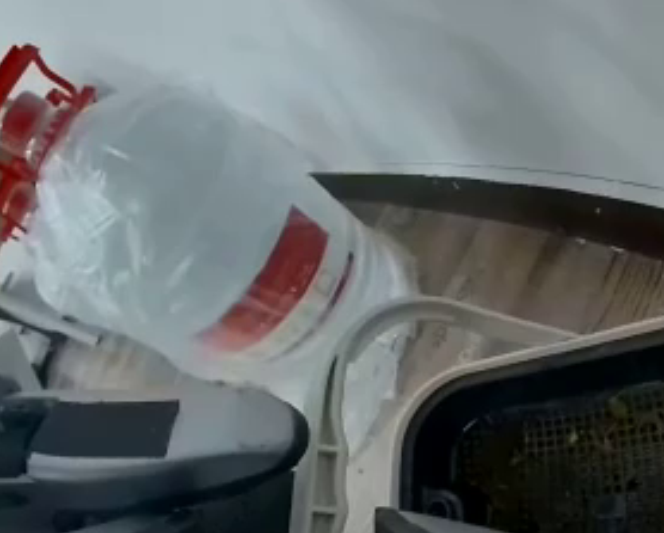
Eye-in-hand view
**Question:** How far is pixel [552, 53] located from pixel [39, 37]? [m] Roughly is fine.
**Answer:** Straight line: 0.99 metres.

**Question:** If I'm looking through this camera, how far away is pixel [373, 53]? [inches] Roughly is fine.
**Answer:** Looks like 13 inches.

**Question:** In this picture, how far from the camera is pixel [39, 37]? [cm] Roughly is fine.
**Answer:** Close to 64 centimetres.

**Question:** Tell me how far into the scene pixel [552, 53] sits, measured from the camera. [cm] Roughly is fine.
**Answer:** It's about 24 centimetres away.

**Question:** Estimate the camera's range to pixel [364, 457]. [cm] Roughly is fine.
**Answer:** About 46 centimetres.

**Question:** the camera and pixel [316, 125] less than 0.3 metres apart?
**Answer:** No.

